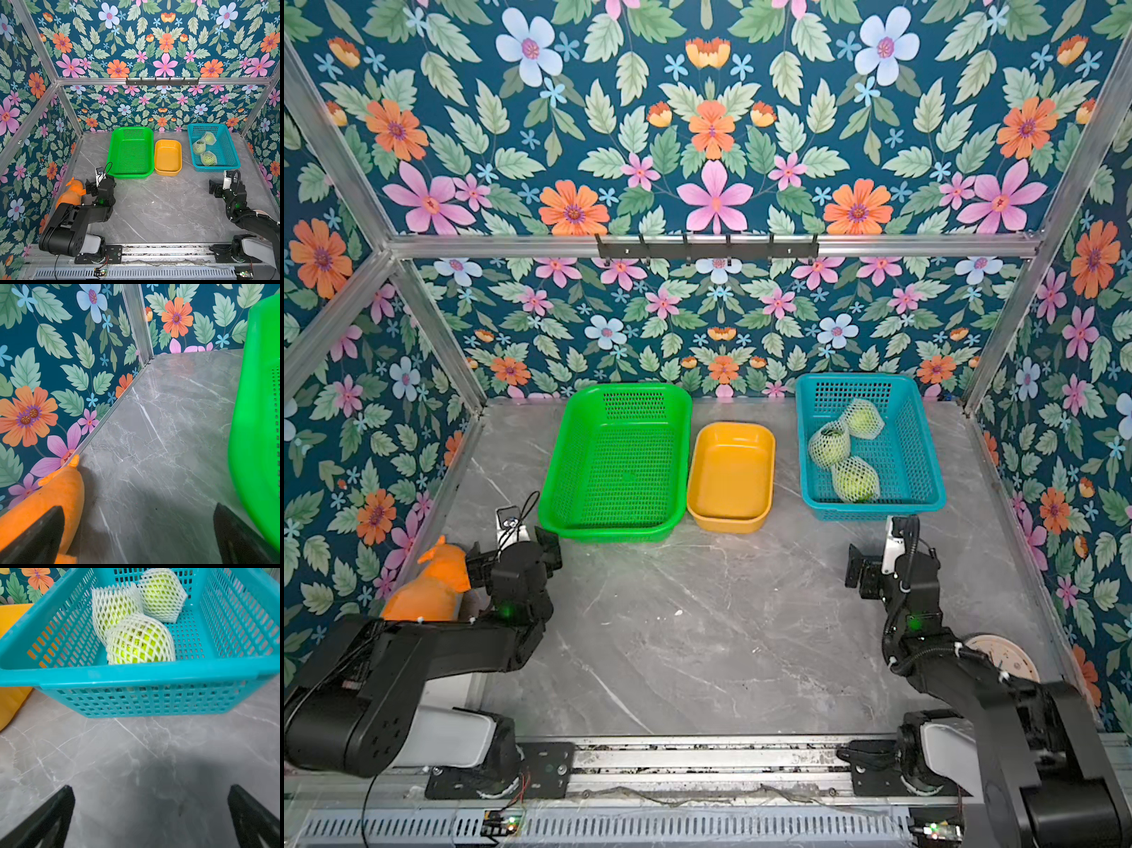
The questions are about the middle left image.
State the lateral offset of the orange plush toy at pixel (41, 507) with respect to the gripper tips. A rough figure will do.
It comes to 10cm to the left.
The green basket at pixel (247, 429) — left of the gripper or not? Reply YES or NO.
NO
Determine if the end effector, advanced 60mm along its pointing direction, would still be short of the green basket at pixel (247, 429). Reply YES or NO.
NO
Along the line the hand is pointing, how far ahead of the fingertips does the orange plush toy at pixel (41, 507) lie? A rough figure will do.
4cm or so.
